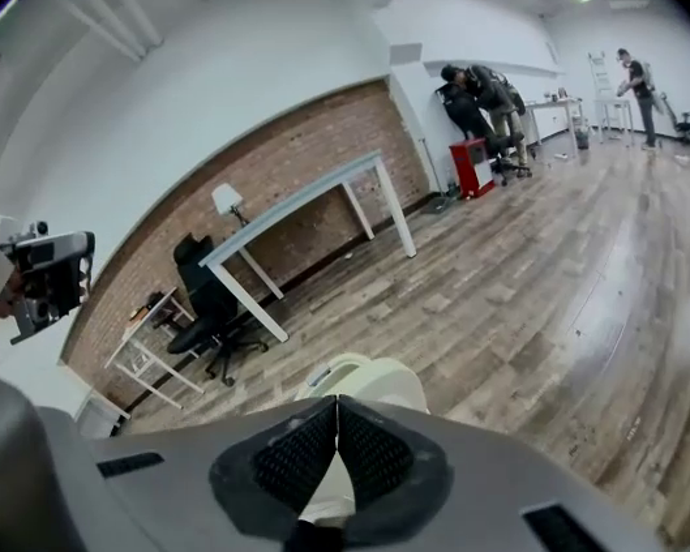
Prompt: How far from the camera would you say the point at <215, 192> is?
A) 242.6 cm B) 128.2 cm C) 459.4 cm
Response: B)

Prompt: How far away from the viewer does the point at <303, 127> sit?
A) 156.0 cm B) 77.6 cm
Response: A)

Prompt: Range to the point at <219, 257>?
A) 98.8 cm B) 203.6 cm
Response: A)

Prompt: depth from camera for the point at <308, 355>
A) 108.7 cm B) 232.4 cm
Response: A)

Prompt: In three-dimensional space, how far apart are the point at <337, 247> and the point at <451, 321>?
A) 140.9 cm B) 82.8 cm
Response: A)

Prompt: From where this photo was taken, how far away is the point at <337, 247>?
A) 202.2 cm B) 102.2 cm
Response: A)

Prompt: How far is the point at <225, 372> from me, looking through this camera?
A) 247.9 cm B) 117.2 cm C) 170.4 cm D) 360.6 cm
Response: B)

